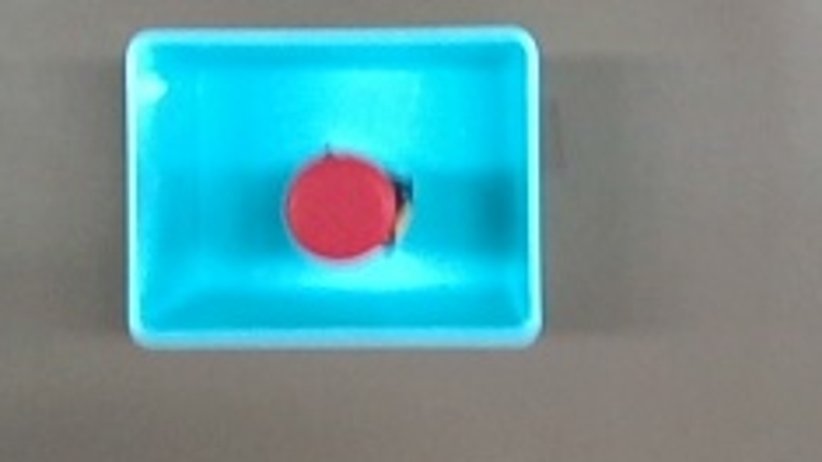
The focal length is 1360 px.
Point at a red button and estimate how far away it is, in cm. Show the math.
Position in the image: (344, 208)
Edges: (285, 206), (404, 206)
Size in pixels = 404 − 285 = 119 px
Actual size ≈ 4.1 cm
Depth = focal length × actual size ÷ size in pixels = 1360 × 4.1 ÷ 119 = 46.9 cm
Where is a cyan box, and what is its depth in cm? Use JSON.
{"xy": [155, 197], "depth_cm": 49.6}
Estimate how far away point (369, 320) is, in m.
0.494
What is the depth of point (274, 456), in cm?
54.2
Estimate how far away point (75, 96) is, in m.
0.546
